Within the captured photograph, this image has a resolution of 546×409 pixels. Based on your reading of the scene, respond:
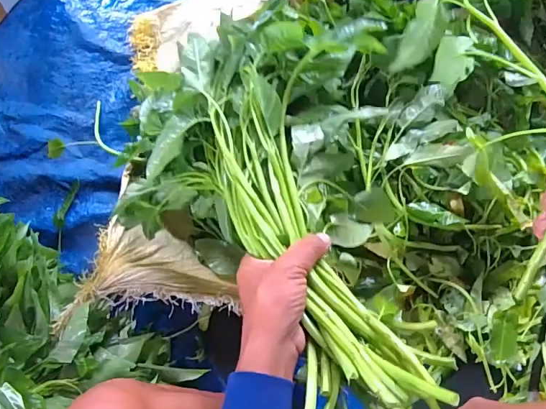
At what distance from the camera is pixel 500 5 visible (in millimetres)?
922

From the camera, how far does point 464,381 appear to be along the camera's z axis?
70.7 cm

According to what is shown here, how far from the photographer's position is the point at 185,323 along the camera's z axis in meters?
0.75

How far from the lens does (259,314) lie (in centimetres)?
39.8

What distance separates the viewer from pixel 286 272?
0.42 meters

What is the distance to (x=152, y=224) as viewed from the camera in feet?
2.17

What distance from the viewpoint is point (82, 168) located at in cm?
87.0

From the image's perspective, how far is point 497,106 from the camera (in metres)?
0.86

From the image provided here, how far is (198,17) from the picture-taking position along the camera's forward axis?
0.87 m
